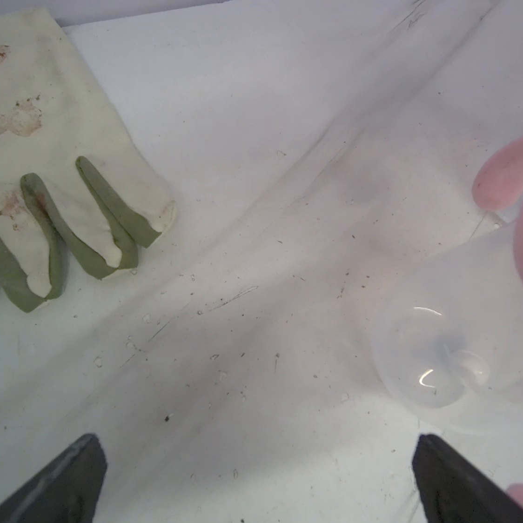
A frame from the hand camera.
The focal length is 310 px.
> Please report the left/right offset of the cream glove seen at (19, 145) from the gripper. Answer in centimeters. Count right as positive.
-17
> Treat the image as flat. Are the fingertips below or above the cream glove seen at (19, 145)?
below
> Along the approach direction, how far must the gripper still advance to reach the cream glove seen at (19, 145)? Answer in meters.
0.17
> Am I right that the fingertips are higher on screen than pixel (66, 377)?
no
